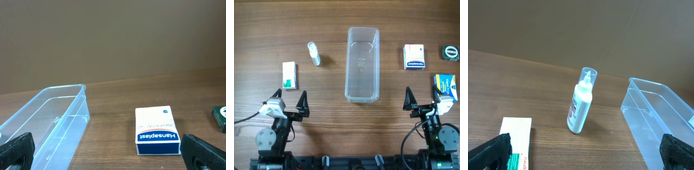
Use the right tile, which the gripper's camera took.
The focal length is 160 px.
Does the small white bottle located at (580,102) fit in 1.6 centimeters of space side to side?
no
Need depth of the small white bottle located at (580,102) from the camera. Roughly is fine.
Roughly 29 centimeters from the viewpoint.
